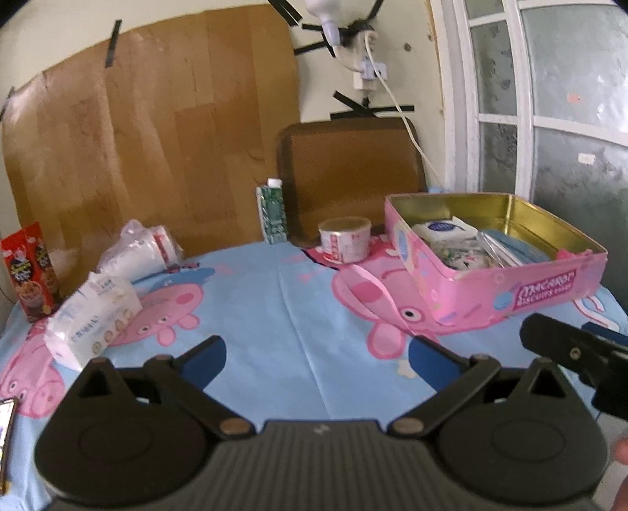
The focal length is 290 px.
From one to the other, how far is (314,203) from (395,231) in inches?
9.57

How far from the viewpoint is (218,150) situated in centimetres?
54.4

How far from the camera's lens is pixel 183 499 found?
0.112ft

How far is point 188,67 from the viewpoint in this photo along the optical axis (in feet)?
1.444

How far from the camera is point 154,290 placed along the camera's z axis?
0.443 metres

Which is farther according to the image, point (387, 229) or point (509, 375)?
point (387, 229)

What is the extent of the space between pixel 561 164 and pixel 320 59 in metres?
0.551

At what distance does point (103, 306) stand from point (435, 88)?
0.857 metres

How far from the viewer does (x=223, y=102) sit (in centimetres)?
49.6

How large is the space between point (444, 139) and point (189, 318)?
0.743 m

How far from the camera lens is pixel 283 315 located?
34.6 cm

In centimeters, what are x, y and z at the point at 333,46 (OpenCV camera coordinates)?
(2.4, -43.6, 45.0)

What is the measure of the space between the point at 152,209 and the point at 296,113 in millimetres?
373

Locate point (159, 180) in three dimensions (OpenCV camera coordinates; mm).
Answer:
(-341, -188, 531)

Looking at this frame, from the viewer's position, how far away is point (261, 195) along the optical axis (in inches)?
22.02

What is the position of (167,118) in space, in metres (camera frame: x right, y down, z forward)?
(-0.312, -0.308, 0.477)

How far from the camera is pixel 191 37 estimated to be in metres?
0.411

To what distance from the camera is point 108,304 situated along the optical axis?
316 mm

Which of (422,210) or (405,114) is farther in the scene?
(405,114)

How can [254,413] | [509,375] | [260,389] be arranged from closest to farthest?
[509,375]
[254,413]
[260,389]

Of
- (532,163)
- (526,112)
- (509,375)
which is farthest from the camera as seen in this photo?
(532,163)

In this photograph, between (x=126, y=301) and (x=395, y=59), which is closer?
(x=126, y=301)

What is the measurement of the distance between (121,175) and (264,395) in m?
0.553
